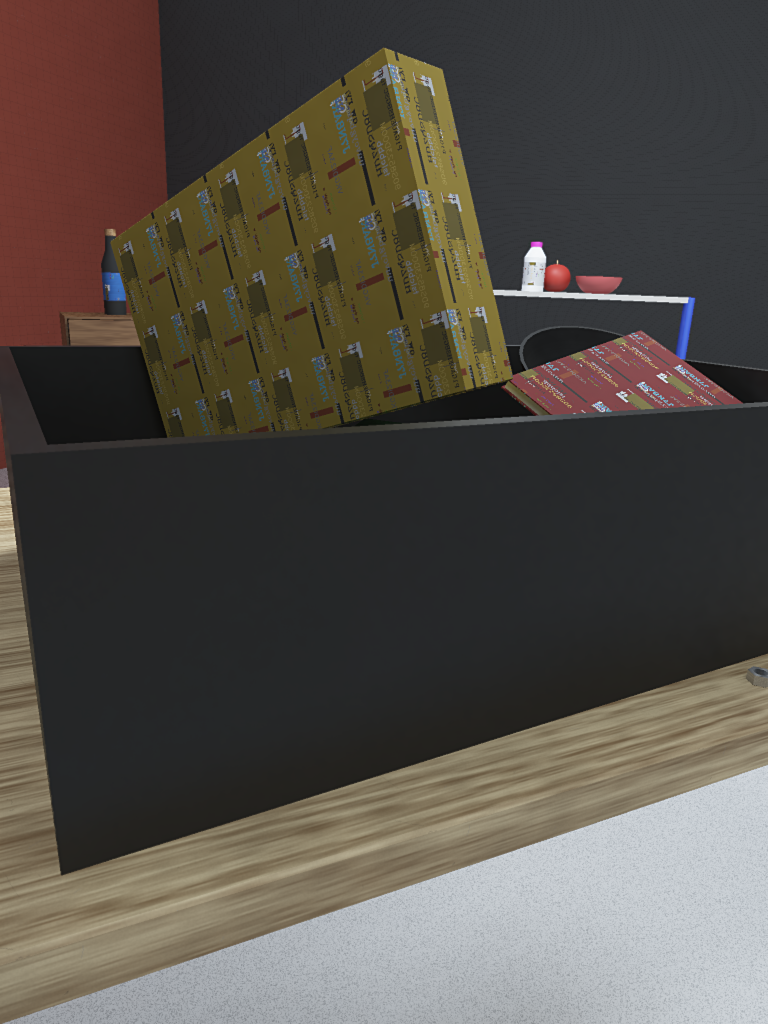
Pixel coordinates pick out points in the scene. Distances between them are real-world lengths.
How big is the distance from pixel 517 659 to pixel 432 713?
0.054m

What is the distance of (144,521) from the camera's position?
0.850 ft

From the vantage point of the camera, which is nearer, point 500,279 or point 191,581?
point 191,581

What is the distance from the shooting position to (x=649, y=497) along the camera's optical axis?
15.13 inches

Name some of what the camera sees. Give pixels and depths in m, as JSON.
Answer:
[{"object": "nut", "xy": [758, 676], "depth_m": 0.442}]

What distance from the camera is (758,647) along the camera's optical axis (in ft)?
1.567

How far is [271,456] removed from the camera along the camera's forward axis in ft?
0.902

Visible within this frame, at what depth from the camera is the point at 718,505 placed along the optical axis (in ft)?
1.359

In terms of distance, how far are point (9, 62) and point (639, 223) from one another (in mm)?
2968

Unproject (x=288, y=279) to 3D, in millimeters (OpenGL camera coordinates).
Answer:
(-62, 152, -468)

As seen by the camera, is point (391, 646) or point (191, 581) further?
point (391, 646)

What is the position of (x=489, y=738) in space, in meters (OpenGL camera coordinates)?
(0.056, -0.119, -0.378)

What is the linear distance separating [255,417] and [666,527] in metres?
0.290

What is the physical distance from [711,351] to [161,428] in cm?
352.7

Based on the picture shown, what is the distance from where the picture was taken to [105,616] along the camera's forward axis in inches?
10.32

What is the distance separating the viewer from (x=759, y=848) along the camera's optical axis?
122.9cm

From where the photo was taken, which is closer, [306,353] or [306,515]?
[306,515]

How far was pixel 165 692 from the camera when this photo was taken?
0.282 metres
